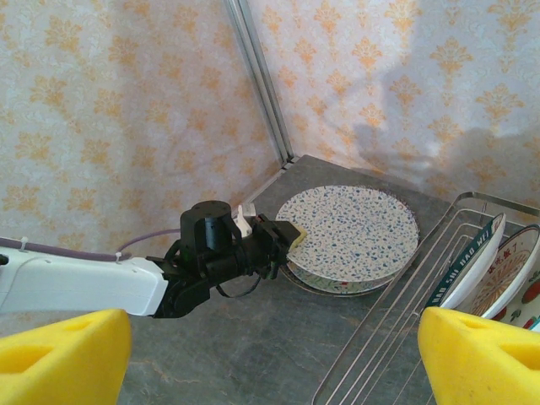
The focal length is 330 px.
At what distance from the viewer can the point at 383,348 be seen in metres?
0.484

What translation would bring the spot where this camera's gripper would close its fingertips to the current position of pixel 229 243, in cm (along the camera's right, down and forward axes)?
(-6.1, 2.6, 37.1)

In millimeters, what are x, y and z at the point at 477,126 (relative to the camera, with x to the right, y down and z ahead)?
(319, -114, 512)

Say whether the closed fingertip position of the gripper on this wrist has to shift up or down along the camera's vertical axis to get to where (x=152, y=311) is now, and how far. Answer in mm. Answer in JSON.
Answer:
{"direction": "down", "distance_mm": 103}

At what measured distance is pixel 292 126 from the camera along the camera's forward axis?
2.811 feet

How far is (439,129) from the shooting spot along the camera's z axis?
1.843 ft

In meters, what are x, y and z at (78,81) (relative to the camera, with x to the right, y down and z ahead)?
(-0.332, -0.201, 0.555)

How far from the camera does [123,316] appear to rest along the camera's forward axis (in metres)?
0.089

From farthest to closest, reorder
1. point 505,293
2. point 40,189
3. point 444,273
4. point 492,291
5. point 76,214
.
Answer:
point 76,214
point 40,189
point 444,273
point 492,291
point 505,293

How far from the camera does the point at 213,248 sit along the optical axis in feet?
1.467

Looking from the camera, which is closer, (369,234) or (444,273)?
(444,273)

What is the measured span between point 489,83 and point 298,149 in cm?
50.6

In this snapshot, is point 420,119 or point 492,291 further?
point 420,119

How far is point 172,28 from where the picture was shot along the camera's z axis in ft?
2.065

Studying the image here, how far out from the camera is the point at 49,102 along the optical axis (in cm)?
53.9

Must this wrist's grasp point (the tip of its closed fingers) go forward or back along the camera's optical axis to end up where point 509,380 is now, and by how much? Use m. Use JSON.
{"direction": "back", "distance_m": 0.033}

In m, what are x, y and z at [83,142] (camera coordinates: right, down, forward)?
(-0.344, -0.104, 0.594)

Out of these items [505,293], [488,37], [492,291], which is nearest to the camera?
[505,293]

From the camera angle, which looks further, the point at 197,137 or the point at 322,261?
the point at 197,137

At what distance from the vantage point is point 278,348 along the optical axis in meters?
0.530

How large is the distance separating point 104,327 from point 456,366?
84 mm

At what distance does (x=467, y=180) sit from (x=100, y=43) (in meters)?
0.685

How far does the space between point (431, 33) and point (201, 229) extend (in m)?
0.428

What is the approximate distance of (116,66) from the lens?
0.588 m

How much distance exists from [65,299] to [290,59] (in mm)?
606

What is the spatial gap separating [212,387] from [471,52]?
62.5 centimetres

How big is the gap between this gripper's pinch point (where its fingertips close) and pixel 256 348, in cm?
49.5
